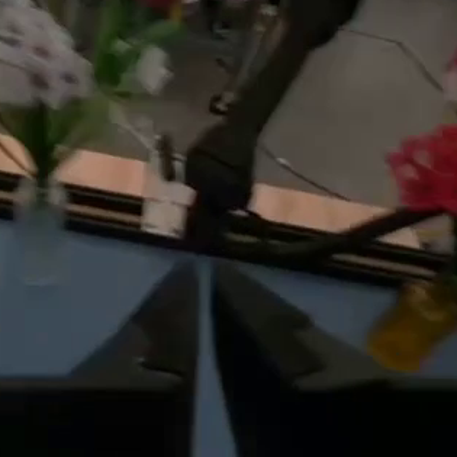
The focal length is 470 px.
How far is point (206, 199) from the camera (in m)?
0.584
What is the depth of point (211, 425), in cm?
45.3
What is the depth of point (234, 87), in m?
2.950
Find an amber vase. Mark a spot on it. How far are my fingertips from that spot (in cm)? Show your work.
Where the fingertips would meet: at (210, 285), depth ~ 11.0 cm
Amber vase: at (420, 321), depth ~ 49.9 cm
Forward = object depth - fingertip depth = 49.9 - 11.0 = 38.9 cm
Right of the fingertips ~ 26.0 cm
Down from the fingertips ~ 10.8 cm
Distance = sqrt(forward**2 + right**2 + down**2) = sqrt(38.9**2 + 26.0**2 + 10.8**2) = 48.0 cm
